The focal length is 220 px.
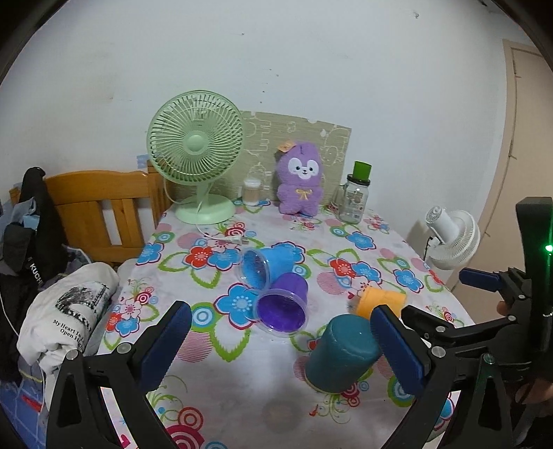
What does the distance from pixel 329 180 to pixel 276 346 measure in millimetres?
592

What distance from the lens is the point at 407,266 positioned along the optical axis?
18.43 inches

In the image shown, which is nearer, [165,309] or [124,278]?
[165,309]

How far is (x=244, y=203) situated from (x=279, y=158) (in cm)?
17.8

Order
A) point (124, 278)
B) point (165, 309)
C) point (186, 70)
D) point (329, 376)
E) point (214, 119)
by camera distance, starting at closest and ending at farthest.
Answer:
point (329, 376) < point (165, 309) < point (214, 119) < point (186, 70) < point (124, 278)

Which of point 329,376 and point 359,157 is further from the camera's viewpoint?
point 359,157

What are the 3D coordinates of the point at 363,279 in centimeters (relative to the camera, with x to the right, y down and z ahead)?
(17.9, 11.2, 40.9)

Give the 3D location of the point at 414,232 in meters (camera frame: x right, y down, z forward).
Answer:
(0.678, 0.026, 0.907)

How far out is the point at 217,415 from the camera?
163 mm

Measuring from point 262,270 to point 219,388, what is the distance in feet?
0.701

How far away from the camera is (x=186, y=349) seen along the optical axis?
0.237 meters

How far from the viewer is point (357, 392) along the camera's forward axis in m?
0.201

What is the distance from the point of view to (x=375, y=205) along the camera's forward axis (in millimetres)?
800

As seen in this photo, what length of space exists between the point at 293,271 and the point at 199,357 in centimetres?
24.2

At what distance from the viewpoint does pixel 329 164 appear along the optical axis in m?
0.697

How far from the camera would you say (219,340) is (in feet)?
0.853

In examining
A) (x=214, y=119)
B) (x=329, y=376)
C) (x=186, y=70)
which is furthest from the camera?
(x=186, y=70)

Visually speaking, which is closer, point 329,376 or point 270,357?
point 329,376

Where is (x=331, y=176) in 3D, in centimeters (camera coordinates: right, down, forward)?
(18.8, -16.9, 71.9)

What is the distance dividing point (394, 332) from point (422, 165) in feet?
3.042

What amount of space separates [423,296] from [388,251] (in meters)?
0.170

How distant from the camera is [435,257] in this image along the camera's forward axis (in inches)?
29.10

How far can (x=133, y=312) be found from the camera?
0.266 metres
